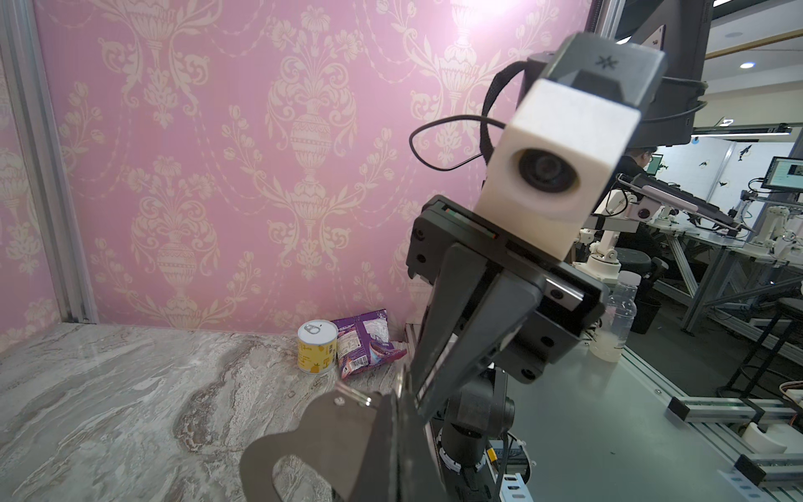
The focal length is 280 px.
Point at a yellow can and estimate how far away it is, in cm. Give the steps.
Location: (319, 331)
Opposite edges: (298, 346), (336, 346)
Apparent span = 336 - 298 = 38 px
True span ≈ 6.8 cm
Distance = focal length · true span / apparent span = 280 · 6.8 / 38 = 50.1 cm
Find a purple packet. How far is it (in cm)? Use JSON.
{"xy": [366, 349], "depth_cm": 55.6}
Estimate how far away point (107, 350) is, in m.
0.516
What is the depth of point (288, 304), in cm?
67.7
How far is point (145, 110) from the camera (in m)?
0.531
